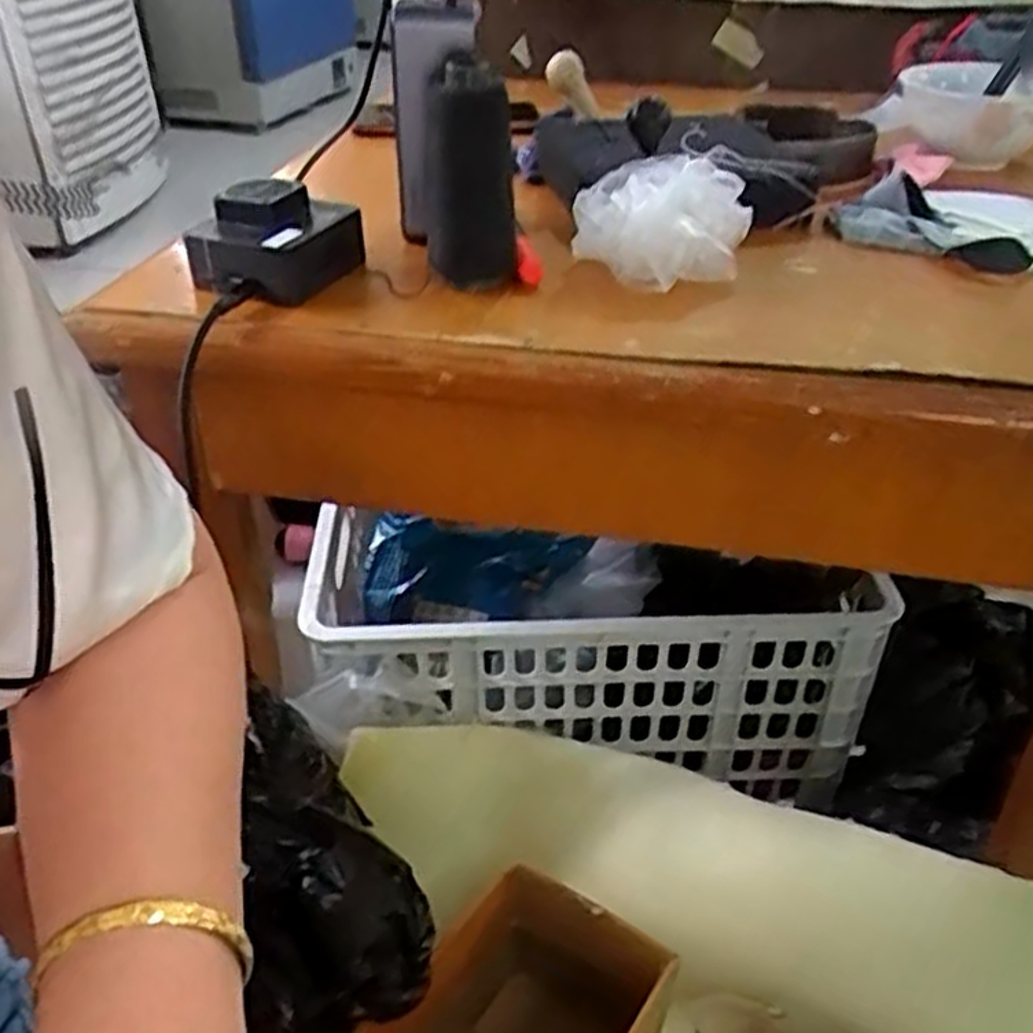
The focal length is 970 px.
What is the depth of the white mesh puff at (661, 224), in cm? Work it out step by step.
Edges: (572, 217), (753, 217)
Actual size: about 10.2 cm
Size in the image = 753 - 572 = 181 px
Distance = focal length * actual size / size in the image = 970 * 10.2 / 181 = 54.7 cm
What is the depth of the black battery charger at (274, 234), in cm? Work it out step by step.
Edges: (183, 242), (364, 242)
Actual size: about 10.3 cm
Size in the image = 364 - 183 = 181 px
Distance = focal length * actual size / size in the image = 970 * 10.3 / 181 = 55.2 cm
